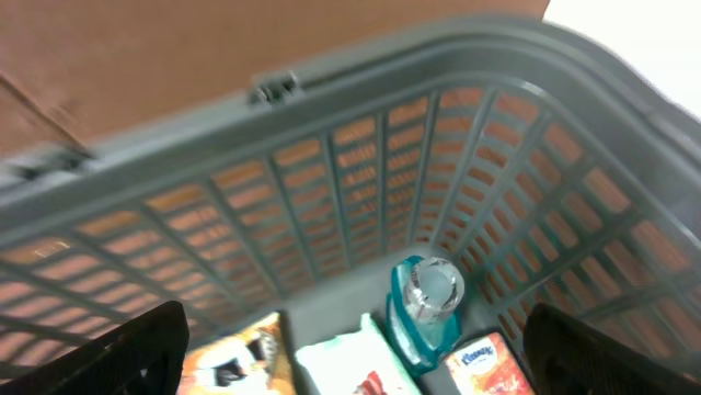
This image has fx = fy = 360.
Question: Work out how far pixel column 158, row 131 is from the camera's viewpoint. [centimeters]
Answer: 16.6 cm.

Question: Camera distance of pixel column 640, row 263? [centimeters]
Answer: 18.2 cm.

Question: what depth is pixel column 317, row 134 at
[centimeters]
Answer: 20.1 cm.

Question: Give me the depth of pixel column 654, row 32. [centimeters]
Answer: 39.3 cm.

